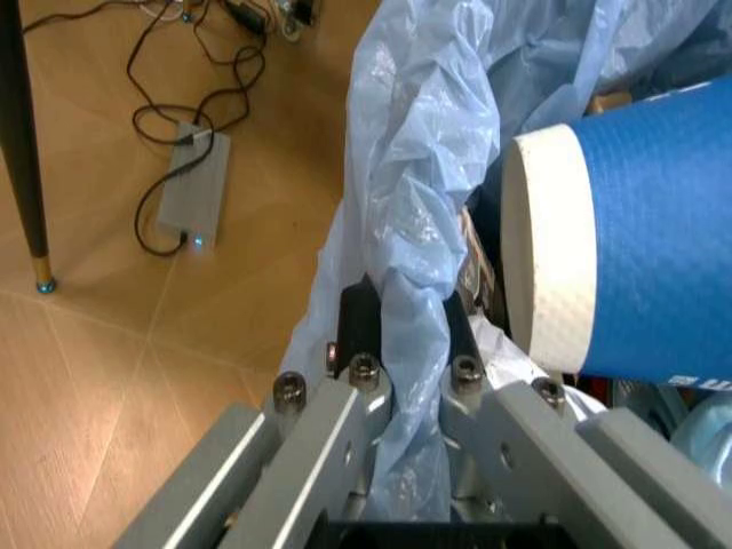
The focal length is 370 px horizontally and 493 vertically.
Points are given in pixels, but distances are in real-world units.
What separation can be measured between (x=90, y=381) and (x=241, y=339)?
0.304m

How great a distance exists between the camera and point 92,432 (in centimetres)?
71.7

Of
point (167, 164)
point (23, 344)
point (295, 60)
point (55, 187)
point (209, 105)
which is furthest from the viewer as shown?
point (295, 60)

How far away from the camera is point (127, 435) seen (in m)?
0.739

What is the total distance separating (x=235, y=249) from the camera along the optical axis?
3.200 feet

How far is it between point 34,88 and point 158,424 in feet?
2.393

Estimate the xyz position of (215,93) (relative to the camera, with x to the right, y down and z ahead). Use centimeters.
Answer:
(-45.6, -42.7, 114.0)

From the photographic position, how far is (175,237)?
0.922m

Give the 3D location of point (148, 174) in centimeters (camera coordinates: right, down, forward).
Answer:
(-55.9, -20.1, 95.7)

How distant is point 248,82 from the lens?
1.207 meters

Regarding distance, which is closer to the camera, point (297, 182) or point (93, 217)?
point (93, 217)

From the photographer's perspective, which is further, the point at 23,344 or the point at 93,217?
the point at 93,217

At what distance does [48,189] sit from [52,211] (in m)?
0.047

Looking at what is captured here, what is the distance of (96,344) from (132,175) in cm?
34.6

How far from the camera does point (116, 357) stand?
2.562 ft

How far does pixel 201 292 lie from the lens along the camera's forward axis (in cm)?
90.2

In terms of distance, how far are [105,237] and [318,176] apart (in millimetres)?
580

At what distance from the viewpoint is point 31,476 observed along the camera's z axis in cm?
66.3

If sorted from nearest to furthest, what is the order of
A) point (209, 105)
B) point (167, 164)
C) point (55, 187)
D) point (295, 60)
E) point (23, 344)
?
point (23, 344)
point (55, 187)
point (167, 164)
point (209, 105)
point (295, 60)

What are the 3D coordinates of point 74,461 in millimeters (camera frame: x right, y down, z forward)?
(-542, 259, 692)

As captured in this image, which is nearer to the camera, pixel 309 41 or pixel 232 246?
pixel 232 246

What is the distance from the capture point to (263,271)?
3.230ft

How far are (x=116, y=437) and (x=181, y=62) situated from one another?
2.756 feet
